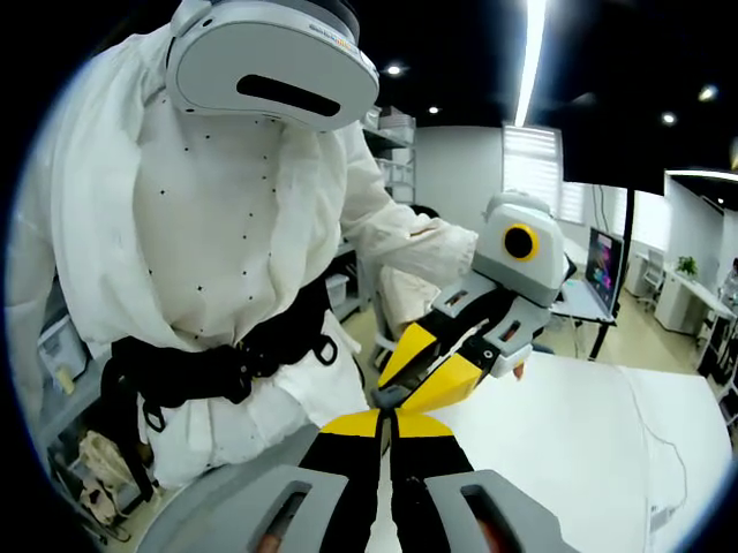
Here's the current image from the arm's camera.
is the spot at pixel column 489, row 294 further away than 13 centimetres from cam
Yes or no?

Yes

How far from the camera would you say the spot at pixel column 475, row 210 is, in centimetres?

Depth: 386.8 centimetres.

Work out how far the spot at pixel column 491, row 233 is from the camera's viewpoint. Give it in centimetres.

Close to 16.9 centimetres.

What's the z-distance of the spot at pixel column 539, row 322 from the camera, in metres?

Somewhere near 0.148 metres.

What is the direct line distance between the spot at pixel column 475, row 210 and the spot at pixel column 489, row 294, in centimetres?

It comes to 425.9 centimetres.

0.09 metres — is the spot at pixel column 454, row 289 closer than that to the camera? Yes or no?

No

